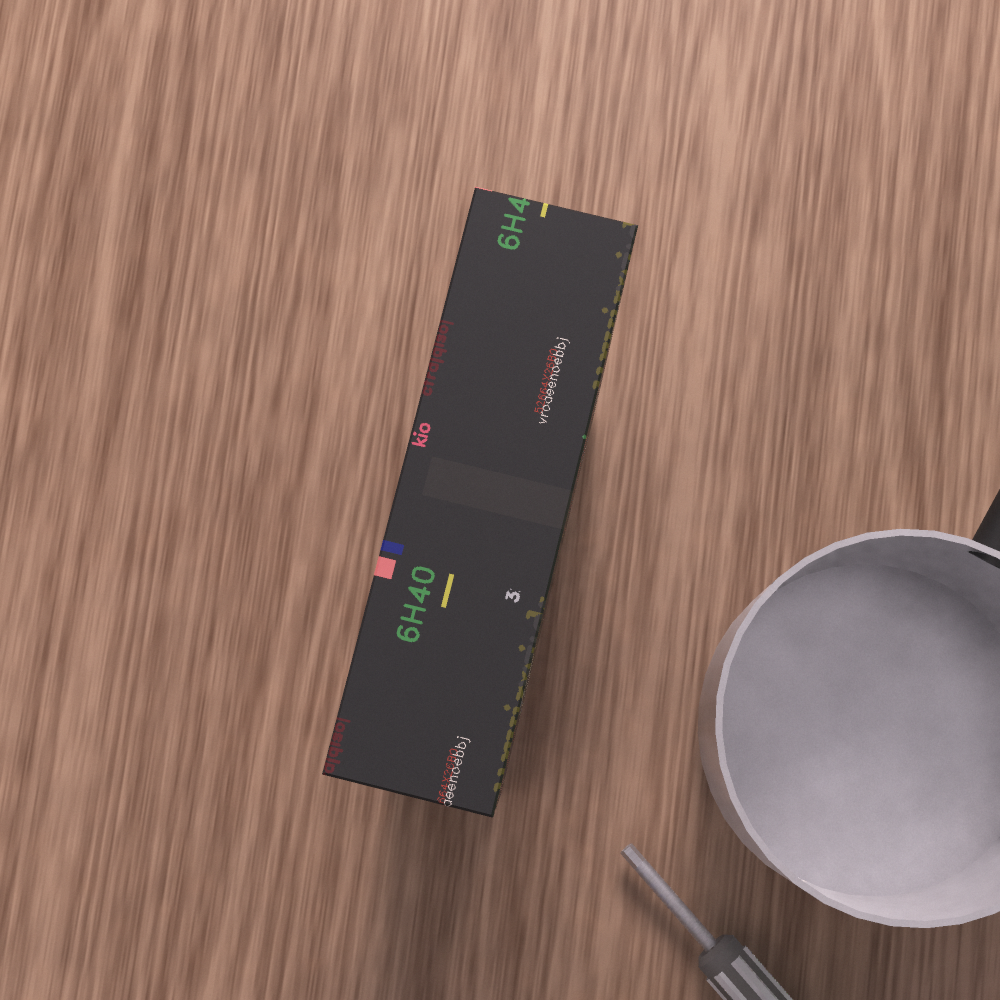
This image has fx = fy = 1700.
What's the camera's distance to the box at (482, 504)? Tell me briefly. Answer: Somewhere near 53 cm.
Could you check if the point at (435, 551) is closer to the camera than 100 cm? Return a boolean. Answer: True
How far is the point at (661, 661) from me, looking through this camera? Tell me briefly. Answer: About 83 cm.
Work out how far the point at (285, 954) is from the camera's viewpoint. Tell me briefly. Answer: 81 cm or so.
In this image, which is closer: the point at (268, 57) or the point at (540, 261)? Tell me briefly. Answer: The closer one is the point at (540, 261).
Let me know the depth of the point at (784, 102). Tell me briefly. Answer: Roughly 87 cm from the viewpoint.
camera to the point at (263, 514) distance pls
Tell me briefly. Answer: Roughly 84 cm from the viewpoint.
